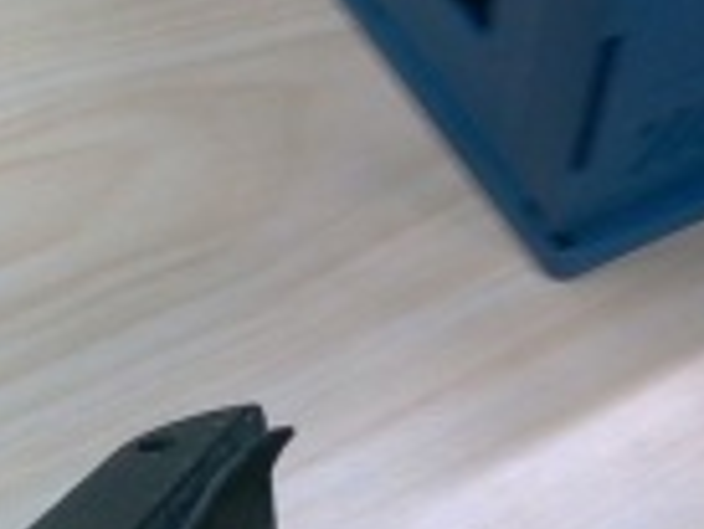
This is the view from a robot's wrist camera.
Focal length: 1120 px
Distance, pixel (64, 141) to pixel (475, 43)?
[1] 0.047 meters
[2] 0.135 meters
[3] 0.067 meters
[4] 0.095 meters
[3]
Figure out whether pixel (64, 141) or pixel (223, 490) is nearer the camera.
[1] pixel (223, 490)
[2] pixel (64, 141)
[1]
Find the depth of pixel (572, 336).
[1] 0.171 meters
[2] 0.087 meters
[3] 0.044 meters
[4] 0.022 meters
[1]
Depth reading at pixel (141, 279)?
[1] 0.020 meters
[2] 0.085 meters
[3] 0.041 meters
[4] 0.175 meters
[4]
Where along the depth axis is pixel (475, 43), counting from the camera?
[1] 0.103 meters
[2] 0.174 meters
[2]
